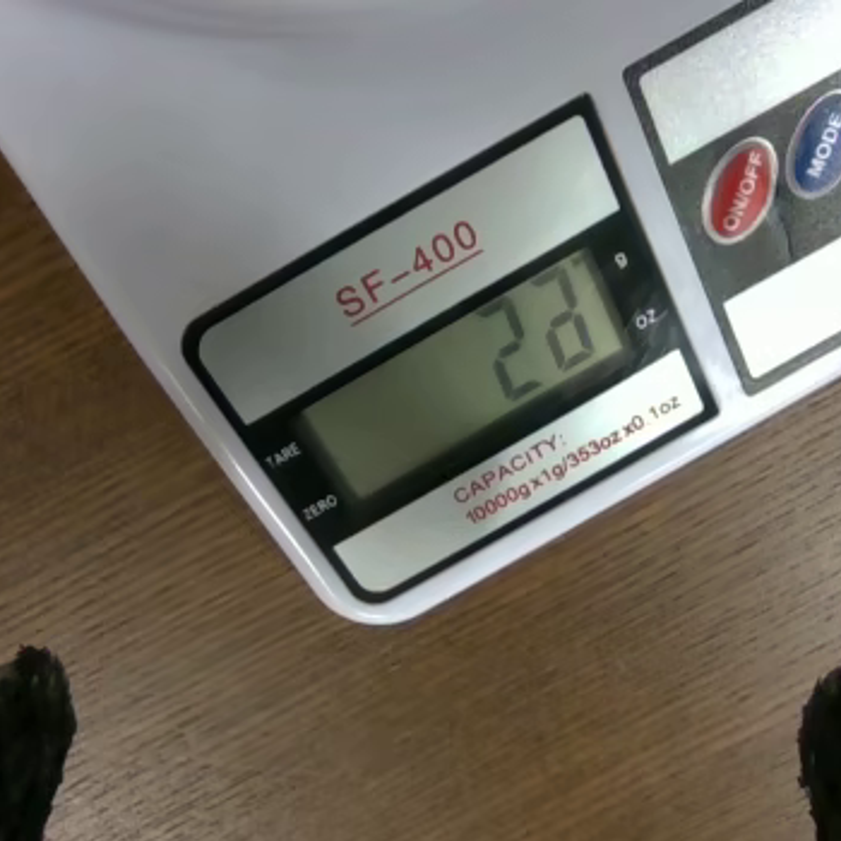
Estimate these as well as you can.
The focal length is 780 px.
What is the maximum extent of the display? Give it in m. 0.050 meters
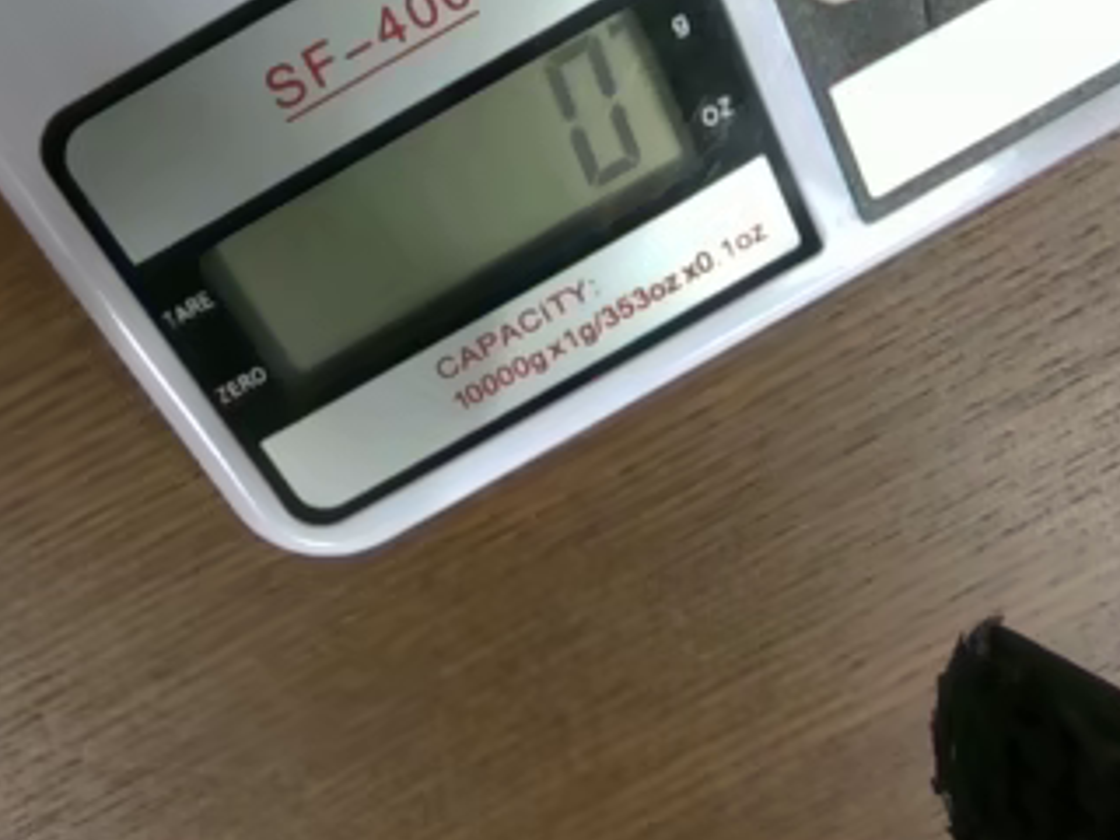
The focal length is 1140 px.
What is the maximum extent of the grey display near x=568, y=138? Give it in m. 0.051 meters
